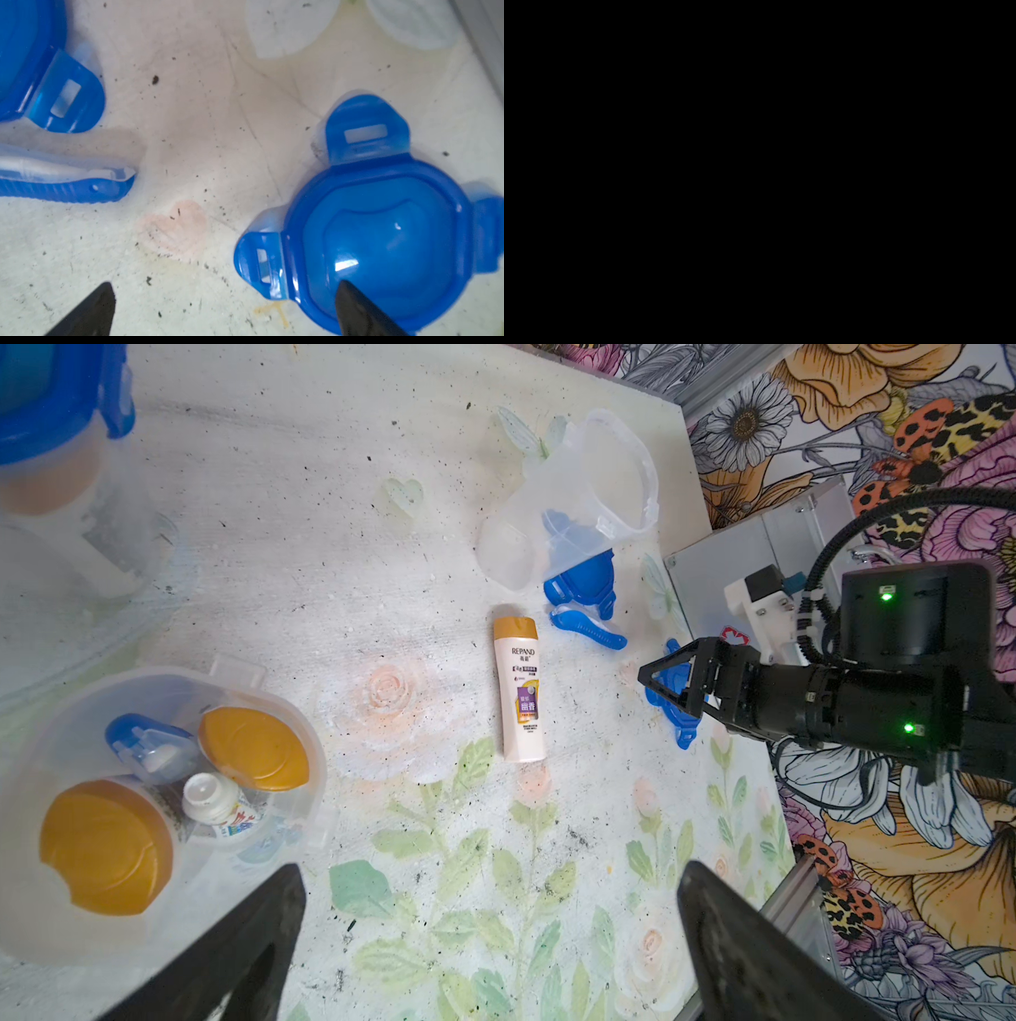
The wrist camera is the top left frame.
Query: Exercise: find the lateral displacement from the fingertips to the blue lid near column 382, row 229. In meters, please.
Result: 0.072 m right
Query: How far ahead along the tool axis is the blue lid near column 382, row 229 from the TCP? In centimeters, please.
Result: 1.9 cm
